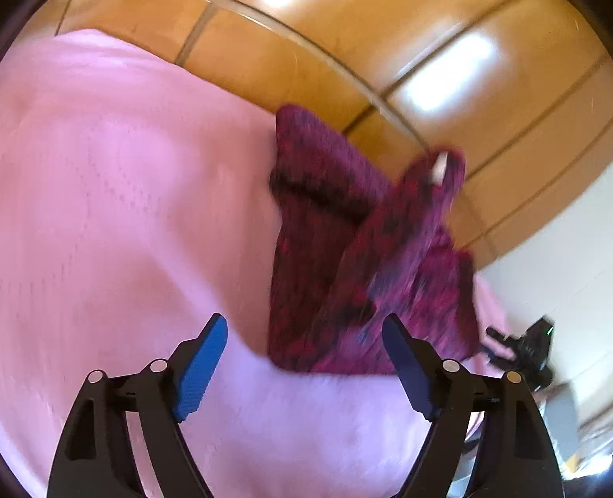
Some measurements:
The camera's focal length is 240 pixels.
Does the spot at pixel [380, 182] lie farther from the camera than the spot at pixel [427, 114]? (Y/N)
N
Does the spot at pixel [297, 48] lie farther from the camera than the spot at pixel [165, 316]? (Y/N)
Y
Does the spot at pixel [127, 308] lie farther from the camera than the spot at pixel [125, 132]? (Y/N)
N
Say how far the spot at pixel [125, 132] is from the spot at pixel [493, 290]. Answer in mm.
1500
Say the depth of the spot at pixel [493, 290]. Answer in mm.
1020
